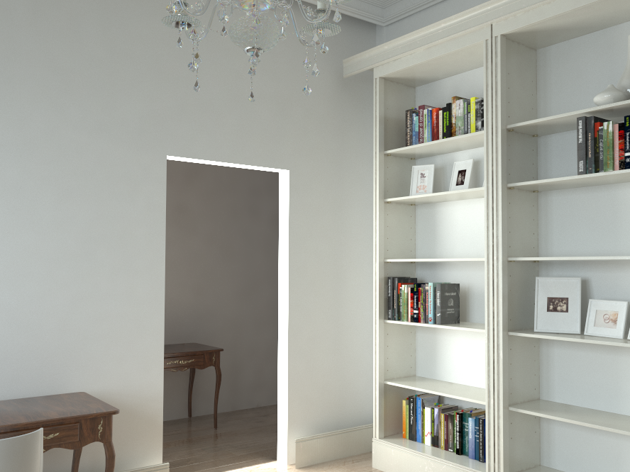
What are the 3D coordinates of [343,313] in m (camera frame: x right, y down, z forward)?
(0.21, 0.56, 4.57)

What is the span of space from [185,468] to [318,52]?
119 inches

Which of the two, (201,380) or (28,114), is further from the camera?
(201,380)

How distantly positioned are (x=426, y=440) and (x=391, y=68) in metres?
2.44

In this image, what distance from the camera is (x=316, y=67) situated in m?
1.81

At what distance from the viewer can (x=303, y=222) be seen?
438cm

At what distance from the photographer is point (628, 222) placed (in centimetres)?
330

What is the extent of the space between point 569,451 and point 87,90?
3.35 meters

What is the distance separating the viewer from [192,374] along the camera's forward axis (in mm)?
5525

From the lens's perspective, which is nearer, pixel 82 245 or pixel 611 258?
pixel 611 258

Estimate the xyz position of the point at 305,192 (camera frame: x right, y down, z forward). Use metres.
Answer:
(-0.07, -0.30, 4.40)

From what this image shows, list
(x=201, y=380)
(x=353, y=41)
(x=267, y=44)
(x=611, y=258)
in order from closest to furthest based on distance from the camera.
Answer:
(x=267, y=44)
(x=611, y=258)
(x=353, y=41)
(x=201, y=380)

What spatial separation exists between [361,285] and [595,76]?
2099 mm

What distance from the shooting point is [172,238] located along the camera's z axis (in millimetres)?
5519

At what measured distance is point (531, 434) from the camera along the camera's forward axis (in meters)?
3.60

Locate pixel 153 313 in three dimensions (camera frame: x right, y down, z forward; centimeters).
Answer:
(-95, 46, 368)

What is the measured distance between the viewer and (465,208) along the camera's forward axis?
4.15 metres

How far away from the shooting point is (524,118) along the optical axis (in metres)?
3.67

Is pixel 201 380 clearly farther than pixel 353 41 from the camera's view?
Yes

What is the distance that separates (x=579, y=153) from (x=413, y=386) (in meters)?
1.76

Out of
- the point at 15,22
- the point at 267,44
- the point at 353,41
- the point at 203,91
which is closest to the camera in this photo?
the point at 267,44

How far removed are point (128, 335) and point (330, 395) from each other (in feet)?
5.18

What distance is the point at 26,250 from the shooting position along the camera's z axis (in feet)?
10.7
